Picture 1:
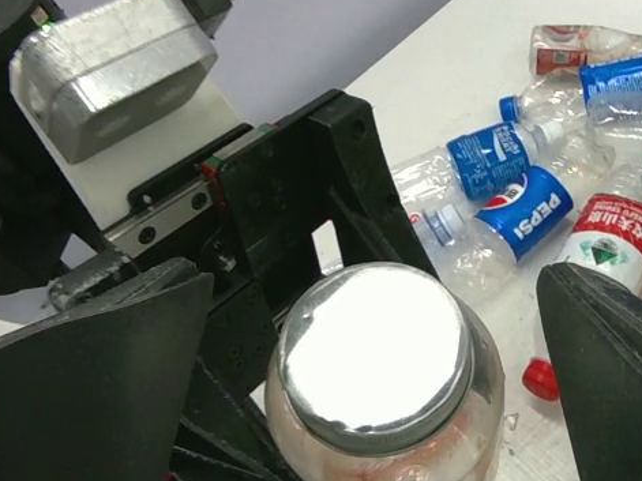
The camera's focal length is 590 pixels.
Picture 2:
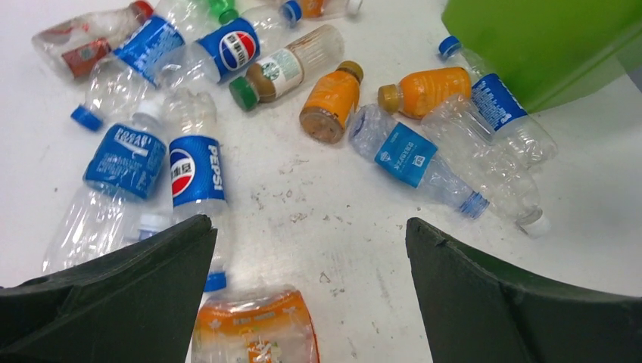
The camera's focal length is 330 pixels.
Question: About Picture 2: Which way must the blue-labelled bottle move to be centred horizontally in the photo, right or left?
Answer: right

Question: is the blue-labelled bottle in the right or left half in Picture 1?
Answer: right

